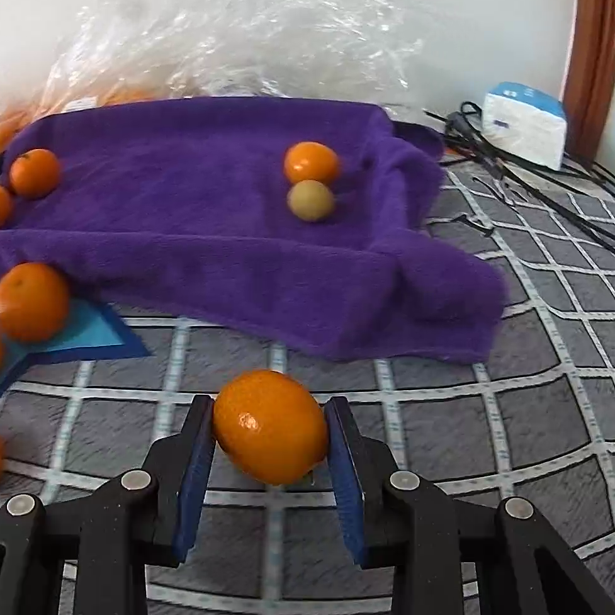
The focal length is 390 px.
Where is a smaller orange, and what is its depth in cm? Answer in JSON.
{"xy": [310, 159], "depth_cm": 22.0}
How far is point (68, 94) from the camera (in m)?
0.357
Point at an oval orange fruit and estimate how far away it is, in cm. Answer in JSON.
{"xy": [33, 293], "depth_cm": 15.4}
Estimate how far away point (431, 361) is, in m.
0.151
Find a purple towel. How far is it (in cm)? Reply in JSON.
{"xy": [169, 213], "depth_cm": 22.6}
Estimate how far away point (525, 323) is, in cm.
15.3
